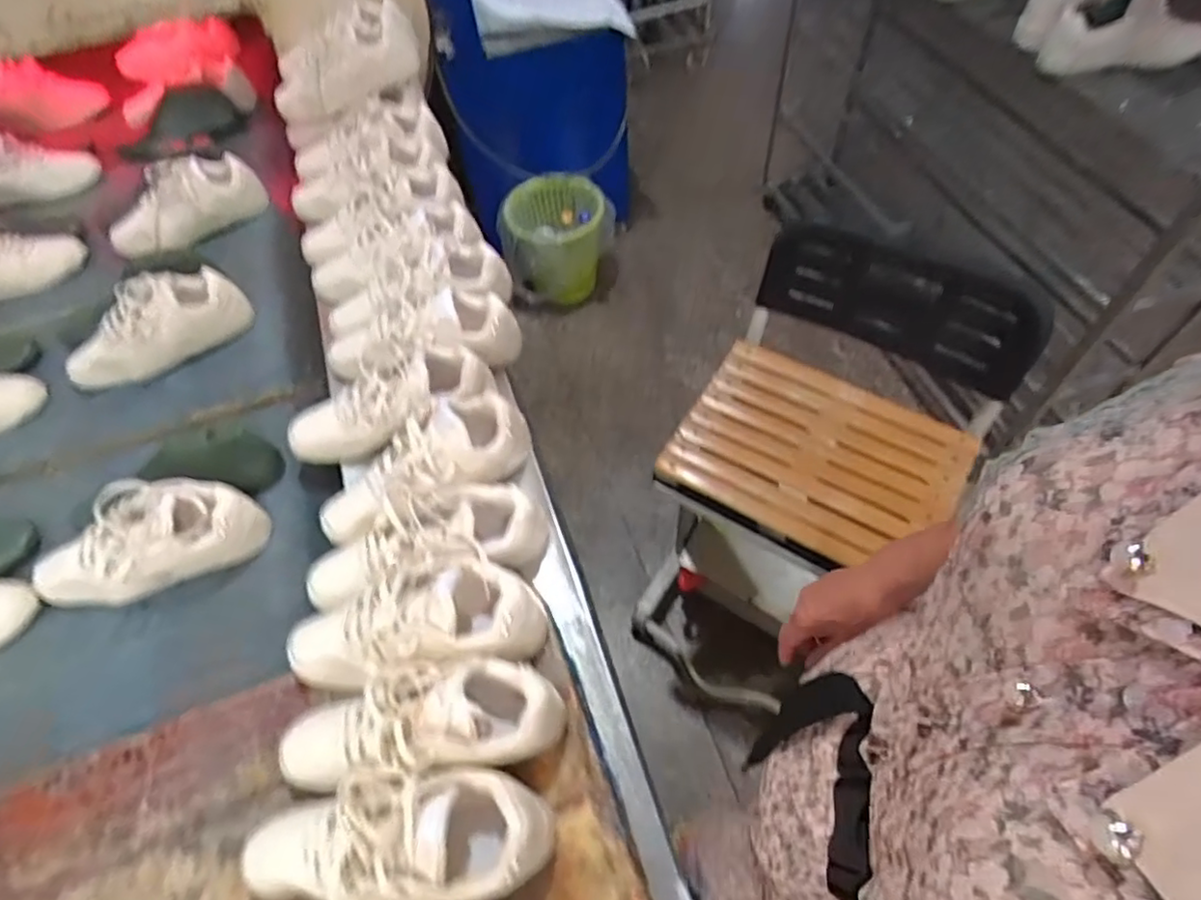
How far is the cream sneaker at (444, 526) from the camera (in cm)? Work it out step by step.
Edge pixels: (309, 570), (548, 529)
True size across the view: about 26.6 cm
Size in the image = sqrt((548 - 309)^2 + (570 - 529)^2) = 242 px
Focal length: about 650 px
Distance from the camera = focal length * true size / size in the image = 650 * 26.6 / 242 = 71.4 cm
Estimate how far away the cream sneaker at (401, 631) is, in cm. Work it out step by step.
Edge pixels: (286, 646), (540, 599)
True size across the view: about 25.6 cm
Size in the image = sqrt((540 - 286)^2 + (646 - 599)^2) = 258 px
Distance from the camera = focal length * true size / size in the image = 650 * 25.6 / 258 = 64.5 cm
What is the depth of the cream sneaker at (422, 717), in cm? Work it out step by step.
Edge pixels: (278, 746), (565, 703)
True size across the view: about 26.7 cm
Size in the image = sqrt((565 - 278)^2 + (746 - 703)^2) = 290 px
Distance from the camera = focal length * true size / size in the image = 650 * 26.7 / 290 = 59.8 cm
